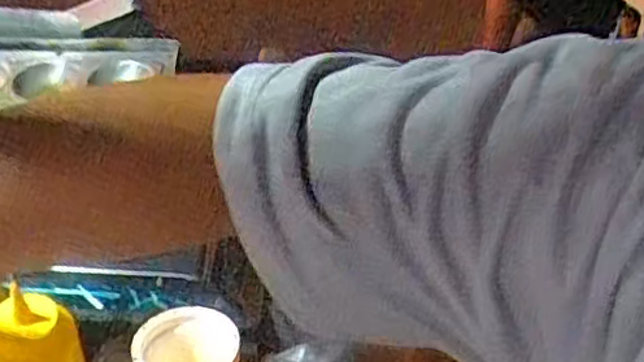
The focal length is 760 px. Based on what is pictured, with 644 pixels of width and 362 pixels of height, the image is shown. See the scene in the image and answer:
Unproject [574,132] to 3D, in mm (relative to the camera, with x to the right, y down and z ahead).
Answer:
(87, -16, 266)

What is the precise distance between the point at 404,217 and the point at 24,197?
0.168 meters

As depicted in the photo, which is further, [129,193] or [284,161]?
[129,193]

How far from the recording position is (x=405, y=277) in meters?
0.321

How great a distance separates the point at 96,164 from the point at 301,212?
96 mm

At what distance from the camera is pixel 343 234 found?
12.52 inches

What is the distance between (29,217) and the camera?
33.9 cm

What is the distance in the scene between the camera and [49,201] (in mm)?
339

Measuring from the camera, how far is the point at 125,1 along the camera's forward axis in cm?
89.9

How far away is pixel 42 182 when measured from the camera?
13.18 inches

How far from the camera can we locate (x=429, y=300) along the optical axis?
0.324 m

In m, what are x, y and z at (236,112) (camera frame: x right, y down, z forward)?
(-0.036, -0.029, 0.327)

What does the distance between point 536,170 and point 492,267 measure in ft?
0.140

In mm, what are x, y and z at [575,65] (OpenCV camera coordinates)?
(91, -41, 279)

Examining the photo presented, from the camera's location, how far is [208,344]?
53.2 cm

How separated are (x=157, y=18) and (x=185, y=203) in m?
0.579

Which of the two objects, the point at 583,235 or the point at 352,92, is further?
the point at 352,92

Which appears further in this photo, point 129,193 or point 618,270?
point 129,193

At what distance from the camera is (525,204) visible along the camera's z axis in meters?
0.278

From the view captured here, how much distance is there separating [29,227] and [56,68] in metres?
0.458

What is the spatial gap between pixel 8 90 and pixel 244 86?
464mm

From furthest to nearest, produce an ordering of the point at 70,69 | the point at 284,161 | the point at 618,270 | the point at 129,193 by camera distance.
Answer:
the point at 70,69
the point at 129,193
the point at 284,161
the point at 618,270

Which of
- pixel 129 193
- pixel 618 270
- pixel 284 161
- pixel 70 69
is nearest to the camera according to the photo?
pixel 618 270
